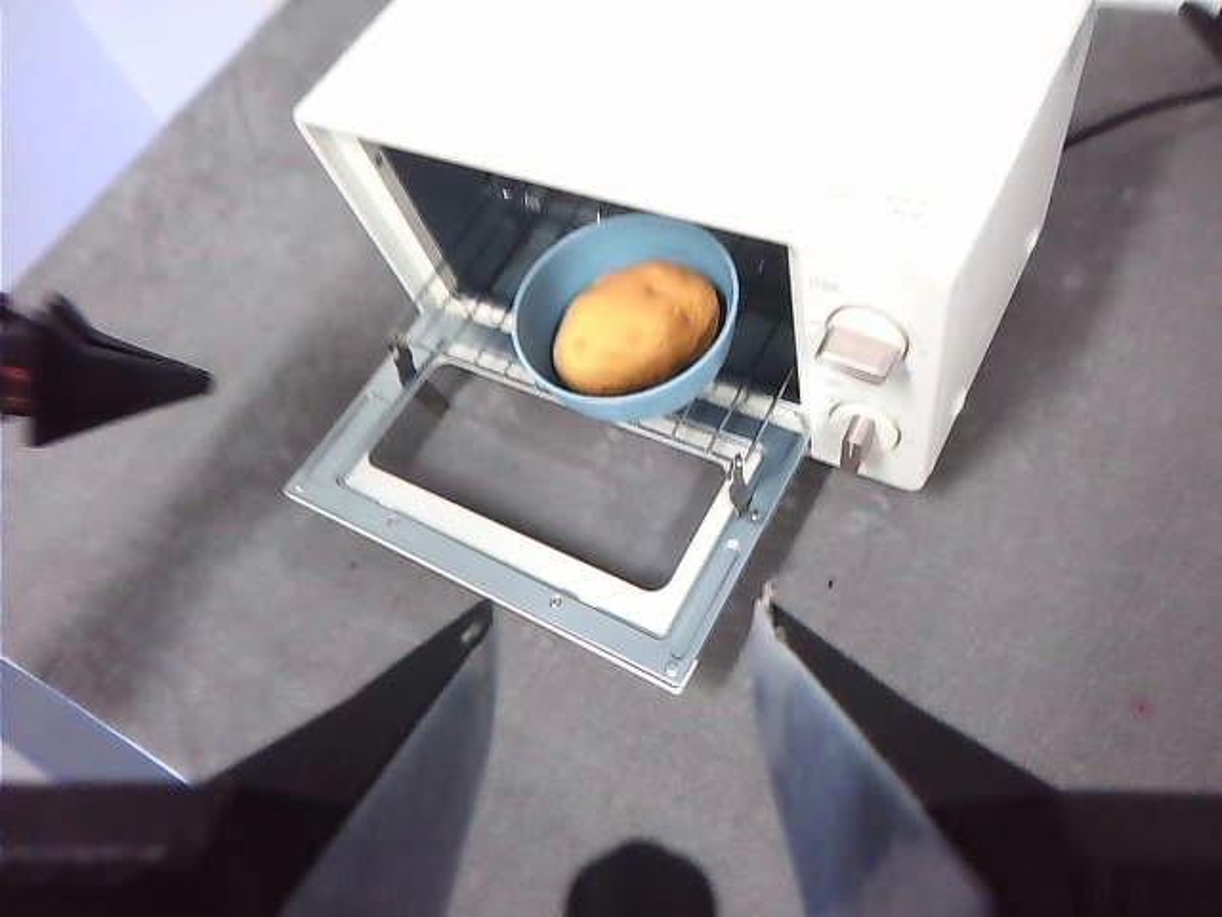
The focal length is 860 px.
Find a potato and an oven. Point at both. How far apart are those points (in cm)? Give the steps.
Potato: pixel (638, 325), depth ≈ 43.2 cm
Oven: pixel (764, 96), depth ≈ 39.4 cm
Offset across the image ≈ 11.4 cm
Depth offset = 43.2 - 39.4 = 3.8 cm
Straight-line distance = √(offset across the image² + depth offset²) = √(11.4² + 3.8²) = 12.0 cm
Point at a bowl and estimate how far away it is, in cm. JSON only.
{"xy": [539, 314], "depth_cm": 47.4}
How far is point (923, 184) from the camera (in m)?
0.347
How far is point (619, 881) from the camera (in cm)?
42.9
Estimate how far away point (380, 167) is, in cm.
49.0
